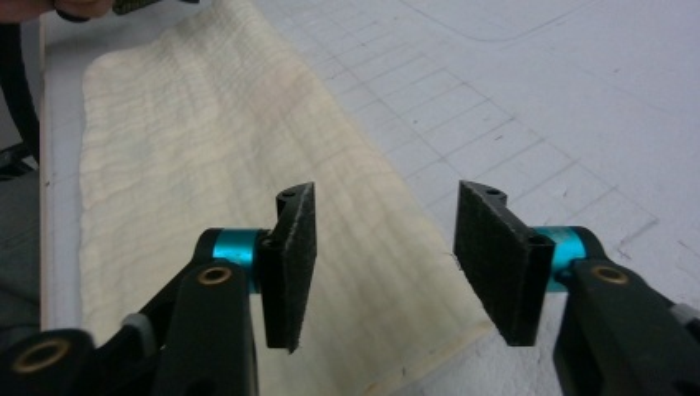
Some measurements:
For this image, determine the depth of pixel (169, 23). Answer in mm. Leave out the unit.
316
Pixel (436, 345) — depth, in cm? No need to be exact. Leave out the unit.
13
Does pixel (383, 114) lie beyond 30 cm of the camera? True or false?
false
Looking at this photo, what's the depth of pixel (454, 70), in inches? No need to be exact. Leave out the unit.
9
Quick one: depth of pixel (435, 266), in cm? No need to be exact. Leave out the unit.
14
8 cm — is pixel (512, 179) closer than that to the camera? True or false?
false
